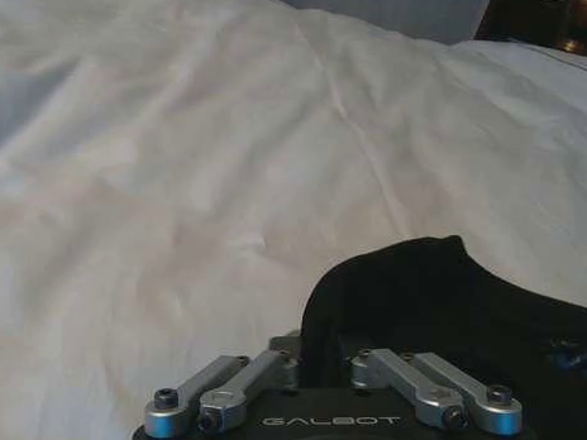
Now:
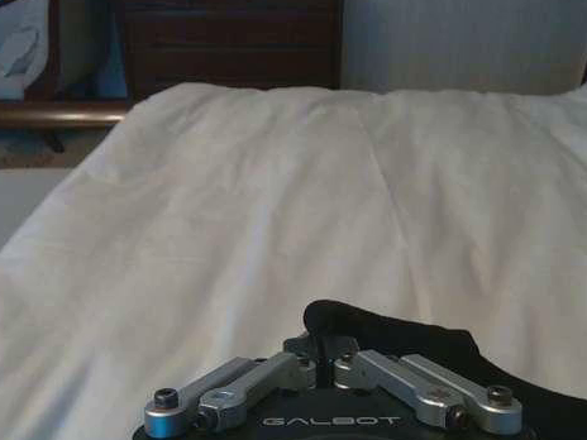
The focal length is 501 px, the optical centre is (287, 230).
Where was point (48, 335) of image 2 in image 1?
[36, 40]
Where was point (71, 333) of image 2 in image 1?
[56, 44]
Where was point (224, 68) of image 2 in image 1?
out of view
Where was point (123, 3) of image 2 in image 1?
out of view
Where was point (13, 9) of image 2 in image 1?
out of view
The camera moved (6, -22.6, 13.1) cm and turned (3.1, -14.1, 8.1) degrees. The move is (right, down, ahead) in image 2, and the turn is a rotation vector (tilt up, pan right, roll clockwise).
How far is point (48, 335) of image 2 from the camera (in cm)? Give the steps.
In image 1: (36, 40)
Lens distortion: small
Without the rotation = (36, 40) rotated by (-3.1, 14.1, -8.1) degrees = (159, 111)
Shift in y = 111 − 335 = -224 px
Pixels from centre = 111 − 230 = -119 px
Depth = (focal length × move down − pixels from centre × move ahead) / shift = (501 × (-22.6) − (-119) × 13.1) / (-224) = (-11322.6 − (-1558.9)) / (-224) = -9763.7 / (-224) = 43.6 cm
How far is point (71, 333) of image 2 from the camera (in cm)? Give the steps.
In image 1: (56, 44)
Lens distortion: small
Without the rotation = (56, 44) rotated by (-3.1, 14.1, -8.1) degrees = (176, 110)
Shift in y = 110 − 333 = -223 px
Pixels from centre = 110 − 230 = -120 px
Depth = (focal length × move down − pixels from centre × move ahead) / shift = (501 × (-22.6) − (-120) × 13.1) / (-223) = (-11322.6 − (-1572)) / (-223) = -9750.6 / (-223) = 43.7 cm
